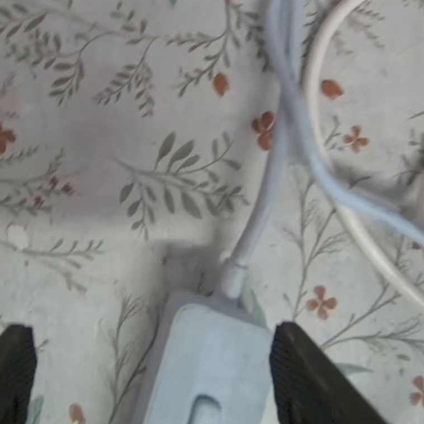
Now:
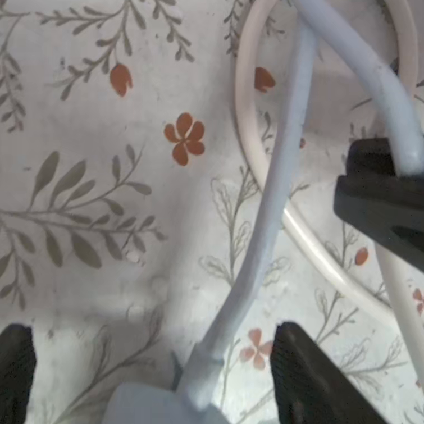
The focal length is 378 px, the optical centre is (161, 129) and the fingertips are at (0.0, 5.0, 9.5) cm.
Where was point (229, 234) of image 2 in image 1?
[300, 207]
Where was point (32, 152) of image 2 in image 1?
[157, 131]
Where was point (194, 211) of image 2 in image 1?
[272, 185]
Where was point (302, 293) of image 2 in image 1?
[363, 265]
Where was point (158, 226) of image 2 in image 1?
[243, 194]
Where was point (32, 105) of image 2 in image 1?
[159, 99]
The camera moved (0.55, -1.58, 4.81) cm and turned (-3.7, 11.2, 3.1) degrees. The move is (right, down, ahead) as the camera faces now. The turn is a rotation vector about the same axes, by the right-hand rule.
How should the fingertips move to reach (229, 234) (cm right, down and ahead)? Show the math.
Match in image 1: (300, 207)
Lens distortion: small
With the camera's turn undone = (300, 207) rotated by (3.7, -11.2, -3.1) degrees = (223, 173)
Disparity in y = 173 - 234 = -61 px
Pixels from centre = 173 - 129 = 44 px
Depth = (focal length × move down - pixels from centre × move ahead) / disparity = (378 × (-1.58) - 44 × 4.81) / (-61) = (-597.24 - 211.64) / (-61) = -808.88 / (-61) = 13.3 cm
Right of the camera ≈ 2.4 cm
Down from the camera ≈ 3.4 cm
Offset = (right, down, depth) - fingertips = (2.4, 3.4, 13.3) - (0.0, 5.0, 9.5) = (2.4, -1.6, 3.8) cm
Between the fingers? no
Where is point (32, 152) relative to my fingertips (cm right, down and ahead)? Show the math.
Match in image 1: (157, 131)
Lens distortion: small
With the camera's turn undone = (157, 131) rotated by (3.7, -11.2, -3.1) degrees = (81, 109)
Disparity in x = 81 - 32 = 49 px
Pixels from centre = 81 - 161 = -80 px
Depth = (focal length × move right - pixels from centre × move ahead) / disparity = (378 × 0.55 - (-80) × 4.81) / 49 = (207.9 - (-384.8)) / 49 = 592.7 / 49 = 12.1 cm
Right of the camera = (x - centre x) × depth / focal length = (32 - 161) × 12.1 / 378 = -4.1 cm
Down from the camera = (y - centre y) × depth / focal length = (152 - 129) × 12.1 / 378 = 0.7 cm
Offset = (right, down, depth) - fingertips = (-4.1, 0.7, 12.1) - (0.0, 5.0, 9.5) = (-4.1, -4.3, 2.6) cm
Between the fingers? no
